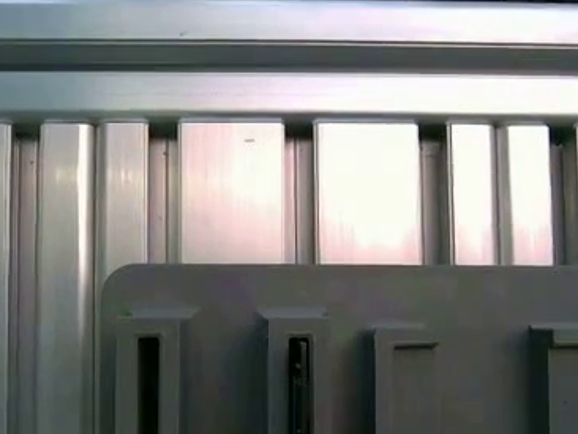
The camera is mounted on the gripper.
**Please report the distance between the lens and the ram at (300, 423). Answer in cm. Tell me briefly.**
Seen from the camera, the ram at (300, 423) lies at a depth of 15.5 cm.

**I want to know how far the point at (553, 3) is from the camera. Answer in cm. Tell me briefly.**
From the lens, the point at (553, 3) is about 20.1 cm away.

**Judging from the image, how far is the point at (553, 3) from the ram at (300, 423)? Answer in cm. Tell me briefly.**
The estimated distance from the ram at (300, 423) to the point at (553, 3) is 14.7 cm.

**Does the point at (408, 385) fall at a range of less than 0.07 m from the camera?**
No.

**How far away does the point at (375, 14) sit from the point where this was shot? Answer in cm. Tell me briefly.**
Seen from the camera, the point at (375, 14) lies at a depth of 19.2 cm.

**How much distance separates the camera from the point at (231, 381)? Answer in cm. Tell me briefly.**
The camera sees the point at (231, 381) at a depth of 16.7 cm.

